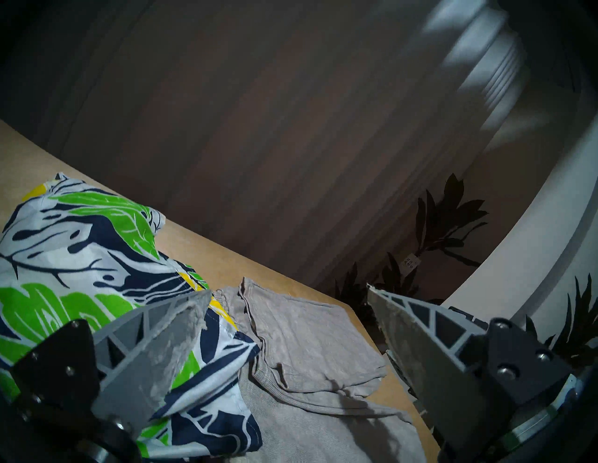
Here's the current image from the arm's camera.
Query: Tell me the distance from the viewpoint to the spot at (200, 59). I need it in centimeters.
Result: 71.5 centimeters
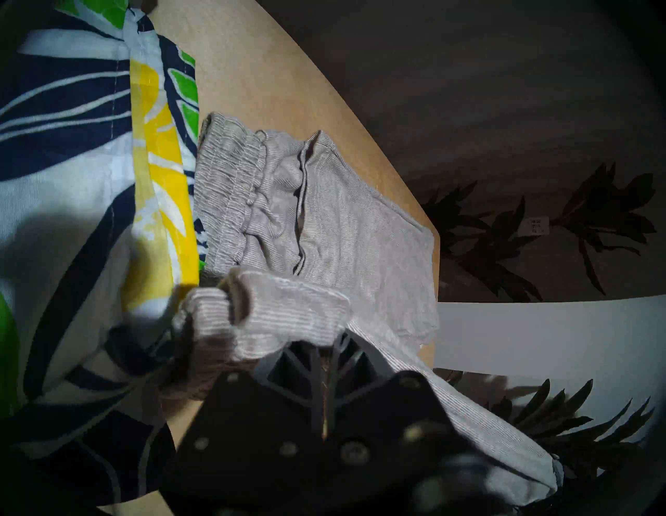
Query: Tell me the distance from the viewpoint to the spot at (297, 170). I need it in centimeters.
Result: 22.3 centimeters
